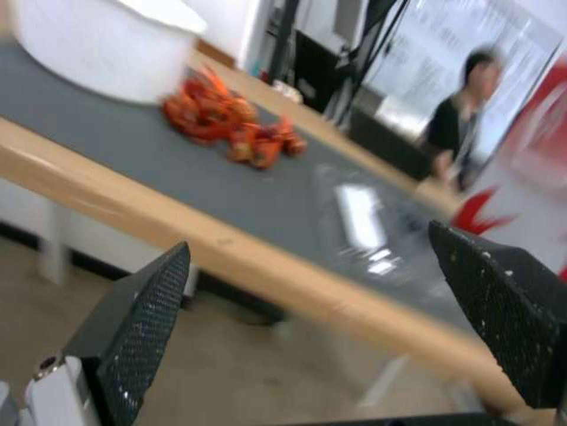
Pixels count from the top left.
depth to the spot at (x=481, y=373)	11.6in
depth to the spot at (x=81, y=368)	2.5in
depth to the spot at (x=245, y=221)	11.4in
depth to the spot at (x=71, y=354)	2.6in
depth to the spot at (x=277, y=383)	43.7in
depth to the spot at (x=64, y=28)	11.7in
